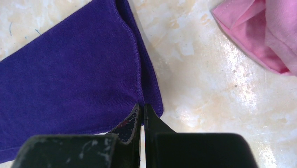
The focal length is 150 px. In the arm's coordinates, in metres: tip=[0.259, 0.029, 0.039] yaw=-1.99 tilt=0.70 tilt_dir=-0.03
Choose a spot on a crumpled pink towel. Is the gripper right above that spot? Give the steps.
Crumpled pink towel: at (266, 31)
Where the gripper would land: (151, 98)
Offset right in the picture ~ 0.092 m
Offset up in the picture ~ 0.067 m
Picture right, in the arm's axes = (cos(yaw), sin(yaw)) = (cos(-1.99), sin(-1.99)) = (-0.407, -0.913)
Picture up, in the arm's axes = (-sin(yaw), cos(yaw)) = (0.913, -0.407)
Move = offset right * picture right + offset up * picture up = 0.092 * (-0.407, -0.913) + 0.067 * (0.913, -0.407) = (0.024, -0.111) m
New position = tip + move = (0.259, 0.029) + (0.024, -0.111) = (0.283, -0.082) m
Distance to move = sqrt(0.024**2 + (-0.111)**2) = 0.114 m
Lined up (within 0.02 m)? 0.114 >= 0.02, so no
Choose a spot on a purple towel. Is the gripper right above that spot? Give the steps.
Purple towel: at (70, 70)
Where the gripper would land: (151, 98)
Offset right in the picture ~ -0.108 m
Offset up in the picture ~ 0.028 m
Picture right, in the arm's axes = (cos(yaw), sin(yaw)) = (cos(-1.99), sin(-1.99)) = (-0.407, -0.913)
Picture up, in the arm's axes = (-sin(yaw), cos(yaw)) = (0.913, -0.407)
Move = offset right * picture right + offset up * picture up = -0.108 * (-0.407, -0.913) + 0.028 * (0.913, -0.407) = (0.070, 0.087) m
New position = tip + move = (0.259, 0.029) + (0.070, 0.087) = (0.329, 0.116) m
Distance to move = sqrt(0.070**2 + 0.087**2) = 0.112 m
Lined up (within 0.02 m)? 0.112 >= 0.02, so no
